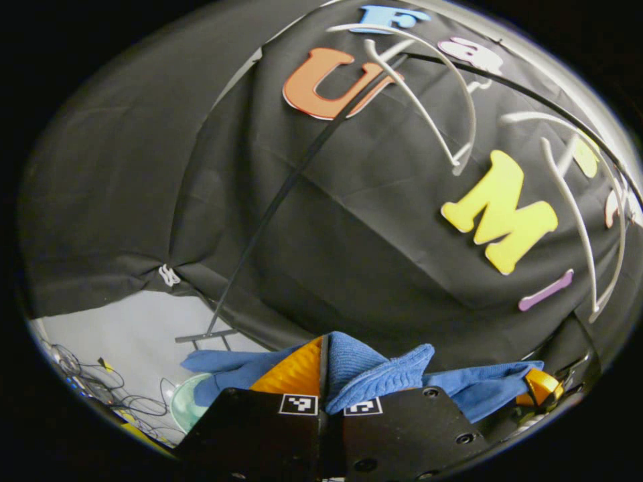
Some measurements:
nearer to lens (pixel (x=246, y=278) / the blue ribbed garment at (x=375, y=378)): the blue ribbed garment at (x=375, y=378)
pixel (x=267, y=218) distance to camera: 0.38 metres
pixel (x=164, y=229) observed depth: 0.72 metres
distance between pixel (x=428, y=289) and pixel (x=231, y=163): 0.74 metres
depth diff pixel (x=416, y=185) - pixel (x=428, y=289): -0.08 metres
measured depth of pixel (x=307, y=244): 0.63 metres
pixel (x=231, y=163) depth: 0.61 metres
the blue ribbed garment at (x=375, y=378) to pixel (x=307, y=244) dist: 0.56 metres
